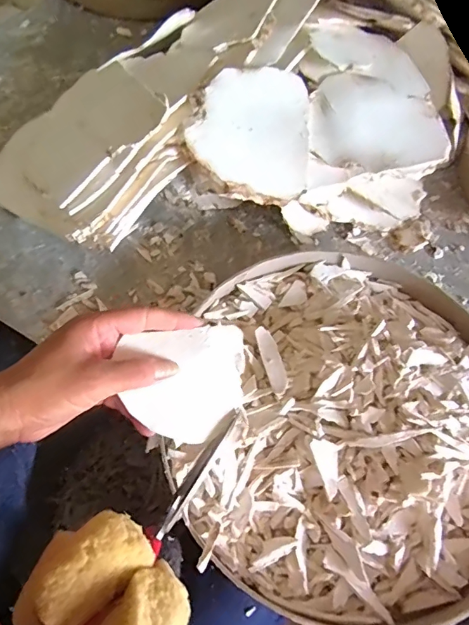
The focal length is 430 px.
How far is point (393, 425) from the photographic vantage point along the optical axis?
0.345m

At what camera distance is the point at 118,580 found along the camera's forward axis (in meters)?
0.224

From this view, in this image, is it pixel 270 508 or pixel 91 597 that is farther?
pixel 270 508

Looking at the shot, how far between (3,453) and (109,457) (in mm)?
285

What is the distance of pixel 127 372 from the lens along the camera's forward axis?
28.0 cm

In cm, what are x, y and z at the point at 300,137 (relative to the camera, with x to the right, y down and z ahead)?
(6.4, -17.0, 42.3)

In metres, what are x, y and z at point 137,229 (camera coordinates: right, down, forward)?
(-0.105, -0.090, 0.468)

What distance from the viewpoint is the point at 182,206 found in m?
0.487

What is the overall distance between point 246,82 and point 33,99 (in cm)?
29.5

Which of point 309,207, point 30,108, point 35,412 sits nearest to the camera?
point 35,412

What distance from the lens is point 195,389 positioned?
0.308 metres

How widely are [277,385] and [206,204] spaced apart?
231 mm

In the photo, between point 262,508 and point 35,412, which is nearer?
point 35,412

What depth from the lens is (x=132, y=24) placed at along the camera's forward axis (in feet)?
2.100

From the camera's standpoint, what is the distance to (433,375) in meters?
0.364

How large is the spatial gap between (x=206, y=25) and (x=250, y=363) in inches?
15.05

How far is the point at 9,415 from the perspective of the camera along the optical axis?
0.840 ft

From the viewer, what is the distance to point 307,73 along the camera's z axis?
45.2cm

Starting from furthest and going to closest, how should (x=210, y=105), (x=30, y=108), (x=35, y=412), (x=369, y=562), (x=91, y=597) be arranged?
(x=30, y=108) → (x=210, y=105) → (x=369, y=562) → (x=35, y=412) → (x=91, y=597)

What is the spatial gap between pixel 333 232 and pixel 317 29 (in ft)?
0.732

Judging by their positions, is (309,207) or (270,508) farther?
(309,207)

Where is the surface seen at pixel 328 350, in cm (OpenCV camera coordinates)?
(8.1, 3.3, 37.6)

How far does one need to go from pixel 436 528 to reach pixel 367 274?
0.232 m
